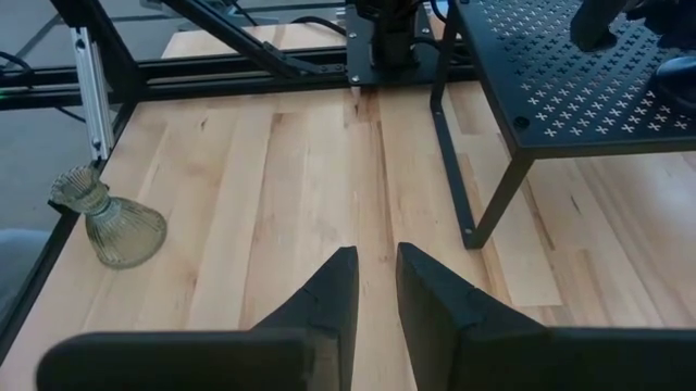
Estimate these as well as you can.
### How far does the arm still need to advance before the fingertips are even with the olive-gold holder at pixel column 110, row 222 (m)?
0.188 meters

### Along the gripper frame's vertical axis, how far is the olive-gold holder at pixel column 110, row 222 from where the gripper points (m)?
0.075 meters down

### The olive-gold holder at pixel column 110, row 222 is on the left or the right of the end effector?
left

